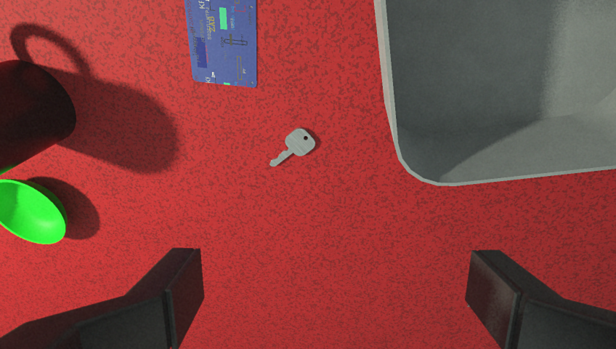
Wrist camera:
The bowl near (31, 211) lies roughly 406mm from the fingertips.
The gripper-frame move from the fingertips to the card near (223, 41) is 77mm to the left, 106mm up and 158mm forward.
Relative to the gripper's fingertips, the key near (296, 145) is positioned 22mm to the left, 23mm up and 174mm forward.
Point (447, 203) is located 216mm from the end effector's fingertips.
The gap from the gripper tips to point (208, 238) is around 271mm.
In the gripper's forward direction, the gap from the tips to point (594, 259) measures 177mm.
